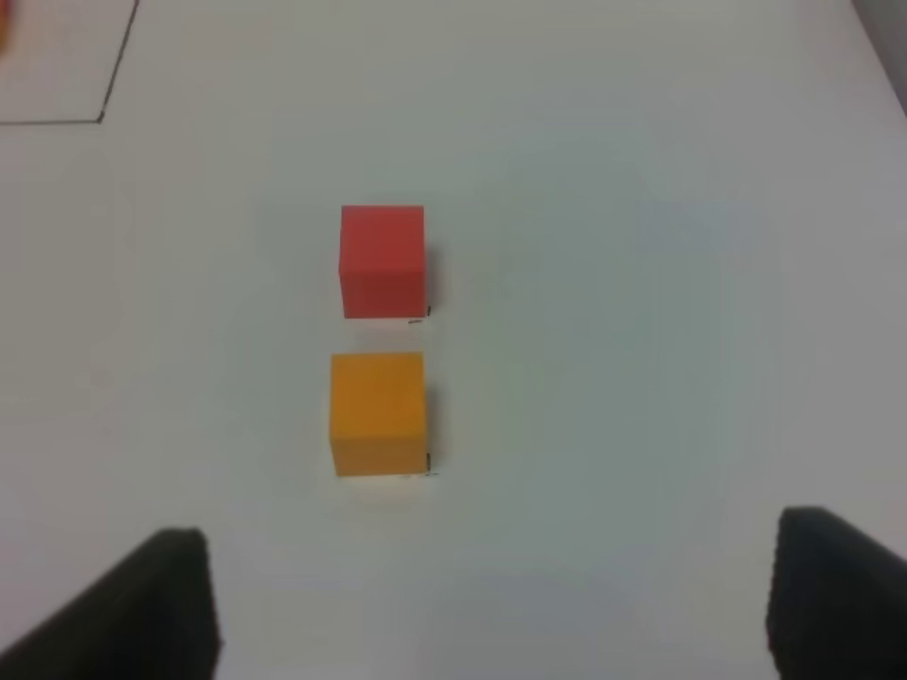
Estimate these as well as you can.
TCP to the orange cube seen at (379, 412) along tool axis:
0.226 m
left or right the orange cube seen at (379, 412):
left
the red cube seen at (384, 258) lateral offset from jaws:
0.028 m to the left
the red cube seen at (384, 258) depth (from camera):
0.412 m
